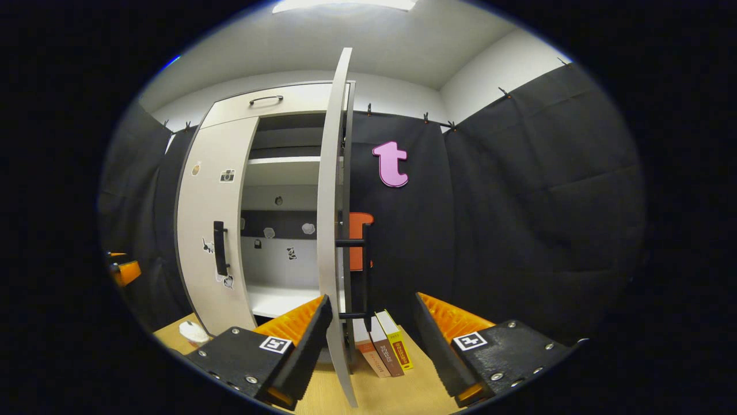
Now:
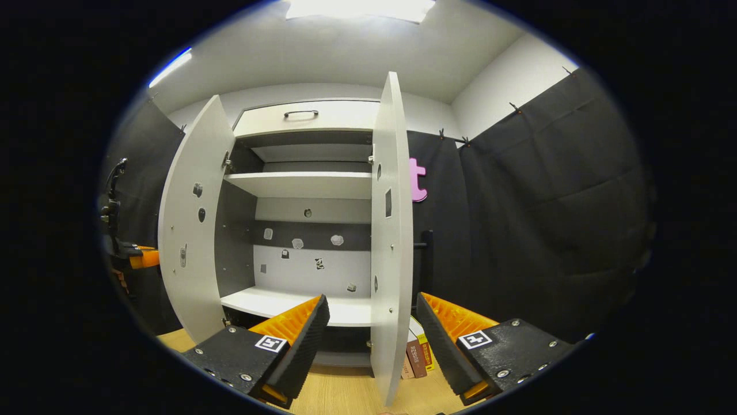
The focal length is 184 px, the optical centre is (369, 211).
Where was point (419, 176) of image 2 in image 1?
[399, 160]
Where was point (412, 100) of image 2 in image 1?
[398, 86]
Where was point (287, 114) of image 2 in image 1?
[252, 101]
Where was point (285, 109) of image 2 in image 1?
[252, 97]
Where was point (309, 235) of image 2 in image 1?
[280, 224]
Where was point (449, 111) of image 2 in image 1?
[438, 97]
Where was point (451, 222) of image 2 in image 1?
[433, 210]
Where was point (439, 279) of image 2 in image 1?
[421, 269]
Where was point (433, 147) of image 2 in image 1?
[416, 131]
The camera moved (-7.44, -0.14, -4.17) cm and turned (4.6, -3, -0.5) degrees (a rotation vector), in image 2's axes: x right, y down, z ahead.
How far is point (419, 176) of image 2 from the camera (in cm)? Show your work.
In image 1: (399, 160)
Lens distortion: too large to triangulate
Depth by eye ≈ 114.4 cm
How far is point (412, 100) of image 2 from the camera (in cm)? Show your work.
In image 1: (398, 86)
Lens distortion: too large to triangulate
Depth by eye ≈ 206.9 cm
